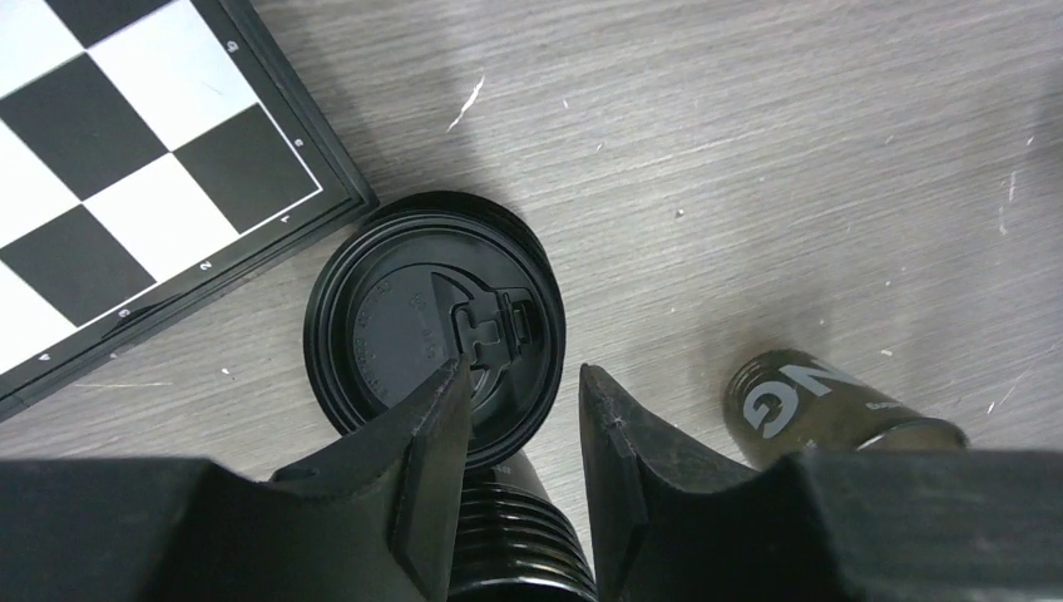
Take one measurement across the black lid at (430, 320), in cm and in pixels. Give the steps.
True size ≈ 8.9 cm
Edge pixels: (314, 287), (561, 358)
Size in pixels = sqrt((561 - 314)^2 + (358 - 287)^2) = 257 px
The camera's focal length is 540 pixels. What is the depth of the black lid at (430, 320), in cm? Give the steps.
Depth = focal length * true size / size in pixels = 540 * 8.9 / 257 = 18.7 cm
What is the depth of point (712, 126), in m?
0.25
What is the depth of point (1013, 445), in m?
0.41
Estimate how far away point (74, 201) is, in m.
0.18
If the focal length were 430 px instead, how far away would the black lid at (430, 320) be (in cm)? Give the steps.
Depth = focal length * true size / size in pixels = 430 * 8.9 / 257 = 14.9 cm
